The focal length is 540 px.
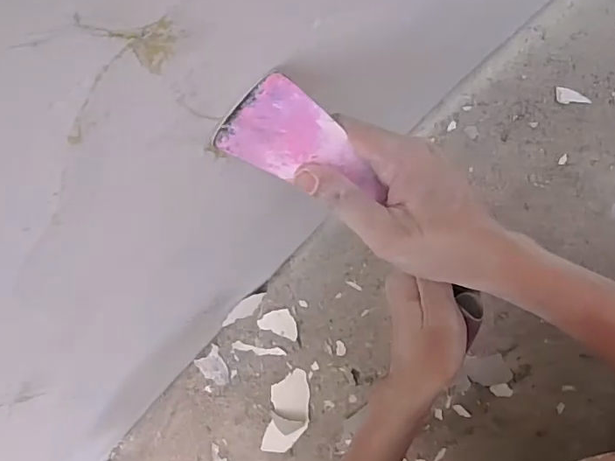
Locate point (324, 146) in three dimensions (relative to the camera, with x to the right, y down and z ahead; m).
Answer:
(0.009, -0.045, 0.282)

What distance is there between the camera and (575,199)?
45.1 cm

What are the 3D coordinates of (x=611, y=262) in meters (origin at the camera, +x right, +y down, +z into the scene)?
(0.280, 0.021, 0.442)

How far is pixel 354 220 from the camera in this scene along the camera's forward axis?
0.916 ft

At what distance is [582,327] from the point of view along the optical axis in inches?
10.98

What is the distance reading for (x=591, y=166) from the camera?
0.441 metres

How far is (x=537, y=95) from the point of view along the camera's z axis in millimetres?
453

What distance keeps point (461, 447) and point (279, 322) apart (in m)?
0.246

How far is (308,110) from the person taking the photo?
26.5 centimetres

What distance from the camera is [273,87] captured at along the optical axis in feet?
0.823

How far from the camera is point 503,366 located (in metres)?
0.501

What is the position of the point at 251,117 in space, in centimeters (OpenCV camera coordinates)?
(-2.7, -5.6, 25.8)

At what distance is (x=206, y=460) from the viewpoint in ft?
2.246
